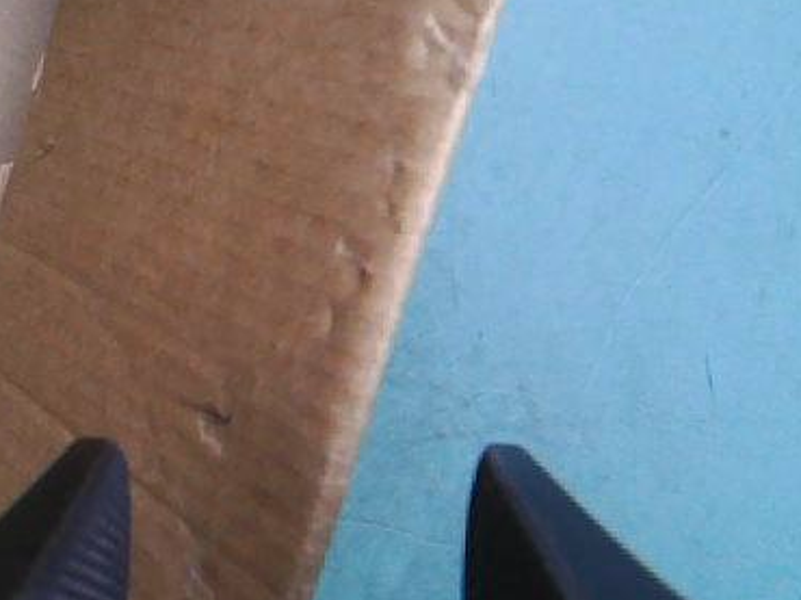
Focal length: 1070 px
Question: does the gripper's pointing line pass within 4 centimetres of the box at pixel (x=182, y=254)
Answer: yes

